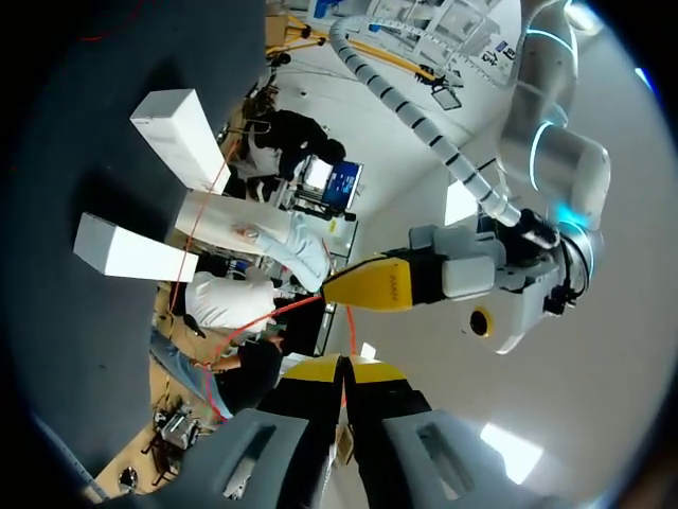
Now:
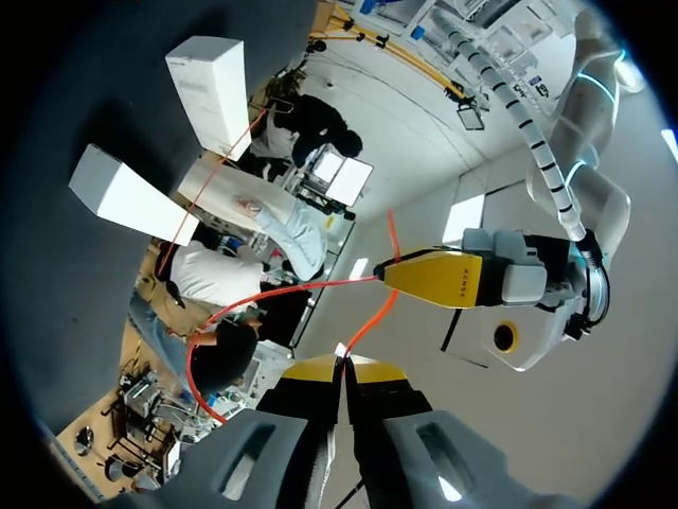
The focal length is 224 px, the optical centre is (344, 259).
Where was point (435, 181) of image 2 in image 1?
[427, 166]
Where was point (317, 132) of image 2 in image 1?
[298, 145]
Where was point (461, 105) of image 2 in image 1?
[434, 87]
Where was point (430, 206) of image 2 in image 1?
[427, 191]
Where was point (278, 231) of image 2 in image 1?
[279, 251]
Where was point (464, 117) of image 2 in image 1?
[439, 98]
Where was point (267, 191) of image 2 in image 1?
[261, 214]
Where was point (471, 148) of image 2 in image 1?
[454, 127]
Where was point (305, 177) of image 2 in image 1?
[299, 188]
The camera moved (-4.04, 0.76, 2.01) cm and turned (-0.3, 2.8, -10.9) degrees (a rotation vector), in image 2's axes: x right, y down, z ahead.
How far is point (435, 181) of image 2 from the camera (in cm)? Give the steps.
Match in image 1: (427, 166)
Lens distortion: too large to triangulate
Depth ≈ 329.4 cm
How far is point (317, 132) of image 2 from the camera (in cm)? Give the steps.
Match in image 1: (298, 145)
Lens distortion: too large to triangulate
Depth ≈ 148.6 cm
